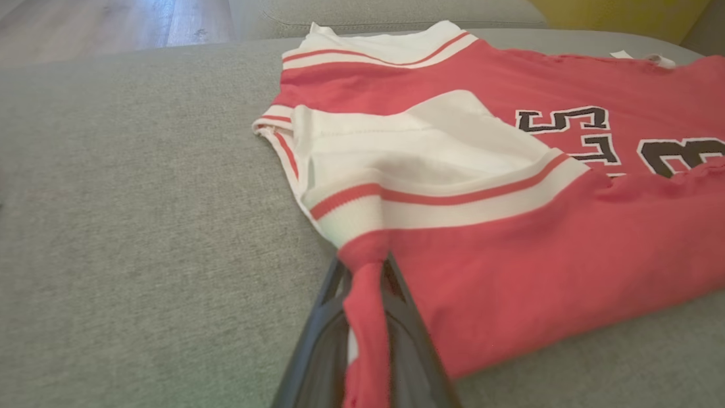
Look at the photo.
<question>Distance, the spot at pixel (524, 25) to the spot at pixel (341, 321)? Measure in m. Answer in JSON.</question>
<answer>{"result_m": 0.694}</answer>
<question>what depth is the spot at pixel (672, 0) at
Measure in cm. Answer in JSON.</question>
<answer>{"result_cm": 59.0}</answer>
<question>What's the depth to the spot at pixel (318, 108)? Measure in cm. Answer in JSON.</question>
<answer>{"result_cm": 19.3}</answer>
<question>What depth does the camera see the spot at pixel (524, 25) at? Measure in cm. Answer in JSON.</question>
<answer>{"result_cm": 59.4}</answer>
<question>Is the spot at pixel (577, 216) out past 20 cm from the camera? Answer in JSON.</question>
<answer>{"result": false}</answer>
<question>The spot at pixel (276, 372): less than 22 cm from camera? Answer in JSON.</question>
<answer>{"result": true}</answer>
